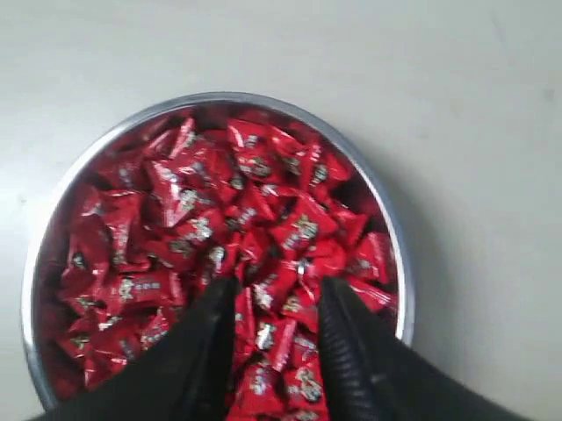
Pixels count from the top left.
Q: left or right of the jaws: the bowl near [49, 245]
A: left
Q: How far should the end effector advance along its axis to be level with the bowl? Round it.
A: 0.15 meters
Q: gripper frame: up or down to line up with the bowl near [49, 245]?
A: down
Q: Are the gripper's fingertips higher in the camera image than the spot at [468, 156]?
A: no
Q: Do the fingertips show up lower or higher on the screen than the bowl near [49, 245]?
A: lower
